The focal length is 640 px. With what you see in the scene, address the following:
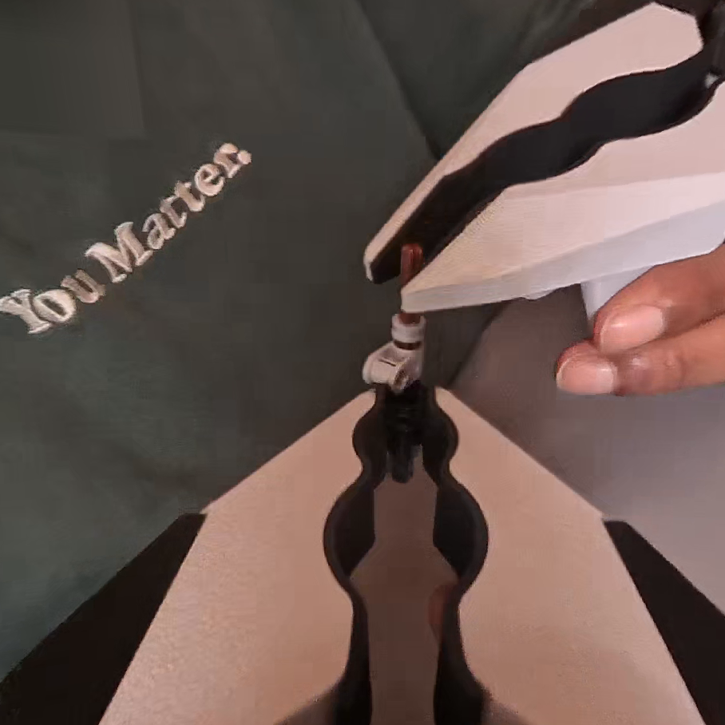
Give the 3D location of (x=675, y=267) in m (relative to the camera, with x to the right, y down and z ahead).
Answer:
(0.071, -0.021, 0.145)

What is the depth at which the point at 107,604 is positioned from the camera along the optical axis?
0.080 meters

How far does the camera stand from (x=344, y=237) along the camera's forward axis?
1.030 ft

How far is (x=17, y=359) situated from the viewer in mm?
242

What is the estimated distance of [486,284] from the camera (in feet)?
0.416

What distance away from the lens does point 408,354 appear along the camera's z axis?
5.47 inches

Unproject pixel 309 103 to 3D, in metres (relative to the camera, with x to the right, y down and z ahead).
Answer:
(-0.022, -0.112, 0.309)

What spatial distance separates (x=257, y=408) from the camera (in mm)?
285

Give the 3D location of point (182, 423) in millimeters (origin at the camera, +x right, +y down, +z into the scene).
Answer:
(-72, 27, 267)

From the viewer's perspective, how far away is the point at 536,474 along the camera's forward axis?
0.101 metres

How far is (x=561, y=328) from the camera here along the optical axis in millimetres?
346

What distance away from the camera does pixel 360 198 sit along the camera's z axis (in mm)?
320
